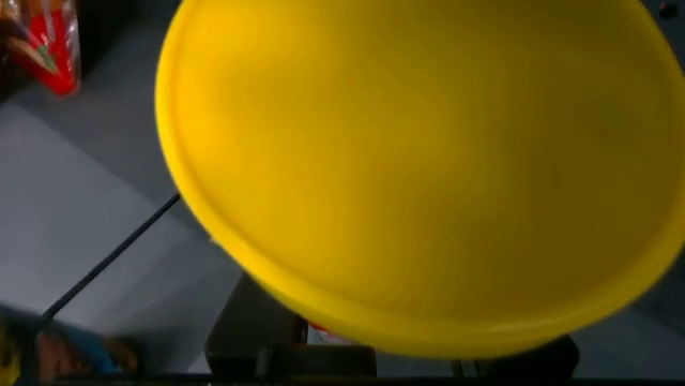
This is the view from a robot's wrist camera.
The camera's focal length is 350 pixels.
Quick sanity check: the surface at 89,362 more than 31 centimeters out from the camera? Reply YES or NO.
NO
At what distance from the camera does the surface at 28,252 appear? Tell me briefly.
25.8 centimeters from the camera.
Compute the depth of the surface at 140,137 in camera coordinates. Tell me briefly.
It's roughly 31.8 centimeters from the lens.
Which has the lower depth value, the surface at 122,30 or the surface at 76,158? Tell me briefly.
The surface at 76,158.
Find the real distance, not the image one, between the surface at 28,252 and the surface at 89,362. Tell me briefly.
They're about 15.5 centimeters apart.
